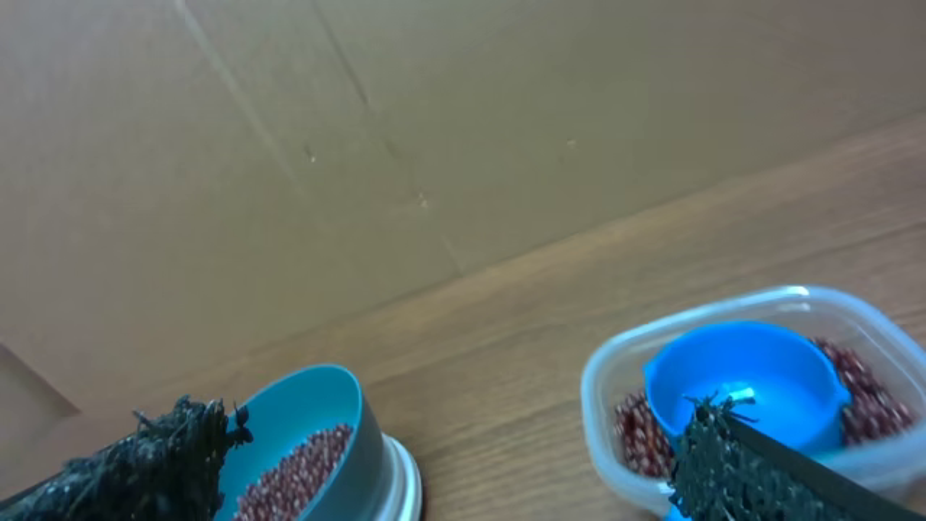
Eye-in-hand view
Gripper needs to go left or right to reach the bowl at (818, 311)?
right
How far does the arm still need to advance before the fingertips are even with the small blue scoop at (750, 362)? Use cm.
15.1 cm
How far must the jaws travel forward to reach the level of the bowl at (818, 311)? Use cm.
15.7 cm
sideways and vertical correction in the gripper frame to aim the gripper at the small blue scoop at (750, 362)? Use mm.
right 168 mm, down 97 mm
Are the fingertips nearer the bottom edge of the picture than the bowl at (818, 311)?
yes
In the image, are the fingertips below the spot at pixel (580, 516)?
no
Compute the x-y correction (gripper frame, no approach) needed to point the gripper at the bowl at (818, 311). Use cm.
right 20.2 cm, down 6.6 cm
